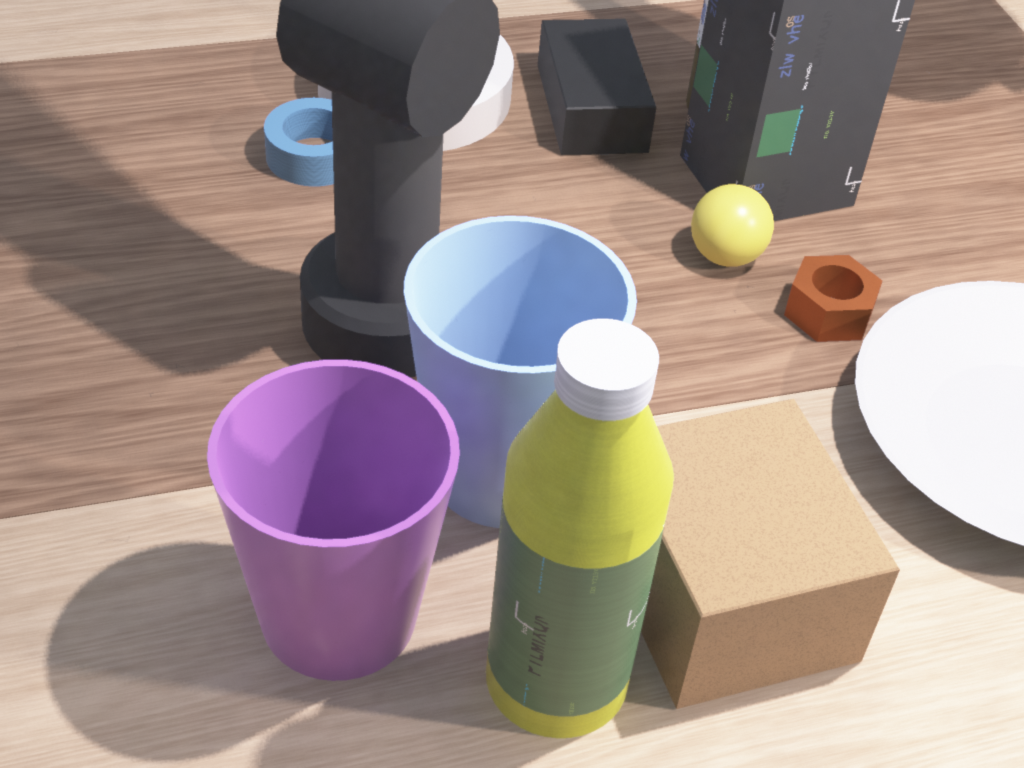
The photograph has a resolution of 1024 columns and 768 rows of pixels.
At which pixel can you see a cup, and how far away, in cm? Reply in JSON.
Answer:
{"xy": [504, 319], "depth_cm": 61.3}

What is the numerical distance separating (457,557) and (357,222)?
0.145m

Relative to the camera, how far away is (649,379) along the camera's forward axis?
0.433 metres

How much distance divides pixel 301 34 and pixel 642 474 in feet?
0.744

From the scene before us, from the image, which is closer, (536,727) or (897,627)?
(536,727)

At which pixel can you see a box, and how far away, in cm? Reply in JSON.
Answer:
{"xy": [595, 87], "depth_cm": 77.9}

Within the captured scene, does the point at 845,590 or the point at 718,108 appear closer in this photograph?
the point at 845,590

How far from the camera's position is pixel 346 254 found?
2.086ft

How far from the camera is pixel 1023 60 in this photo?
34.79 inches

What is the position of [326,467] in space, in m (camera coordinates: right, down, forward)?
(-0.070, 0.032, 0.560)

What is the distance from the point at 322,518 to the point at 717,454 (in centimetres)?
15.4

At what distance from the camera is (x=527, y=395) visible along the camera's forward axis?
0.536 metres

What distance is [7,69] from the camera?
808 mm

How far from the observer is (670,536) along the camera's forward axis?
21.04 inches

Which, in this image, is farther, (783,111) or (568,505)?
(783,111)

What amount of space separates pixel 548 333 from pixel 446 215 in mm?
155

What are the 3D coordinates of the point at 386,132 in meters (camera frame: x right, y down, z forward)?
(-0.049, -0.099, 0.581)

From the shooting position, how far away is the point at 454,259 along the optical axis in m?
0.583

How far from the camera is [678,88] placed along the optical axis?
0.838 metres
